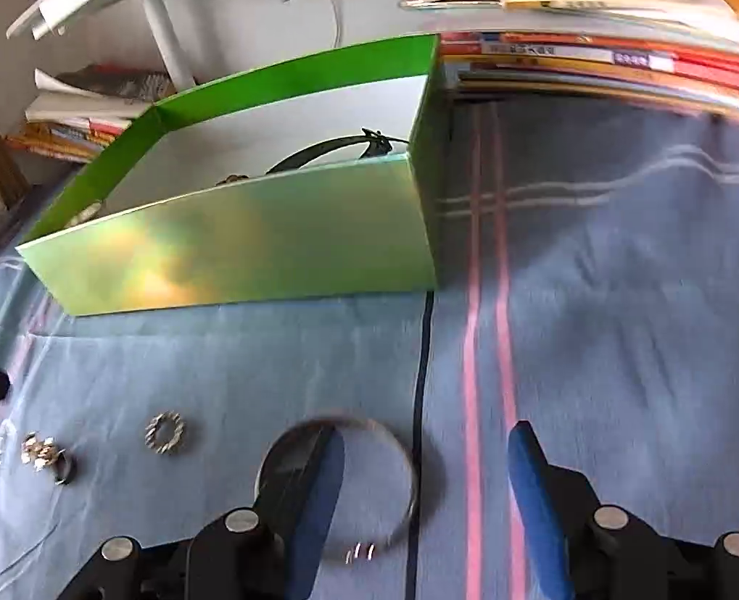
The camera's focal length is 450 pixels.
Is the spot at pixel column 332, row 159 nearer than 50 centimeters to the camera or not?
yep
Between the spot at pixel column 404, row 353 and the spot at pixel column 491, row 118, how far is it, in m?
roughly 0.212 meters
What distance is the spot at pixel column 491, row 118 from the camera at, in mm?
roughly 307 millimeters
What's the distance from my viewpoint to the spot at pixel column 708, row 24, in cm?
roughly 19.9 centimeters
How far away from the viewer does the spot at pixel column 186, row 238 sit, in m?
roughly 0.205 meters
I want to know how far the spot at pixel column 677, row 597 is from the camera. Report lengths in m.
roughly 0.053 meters
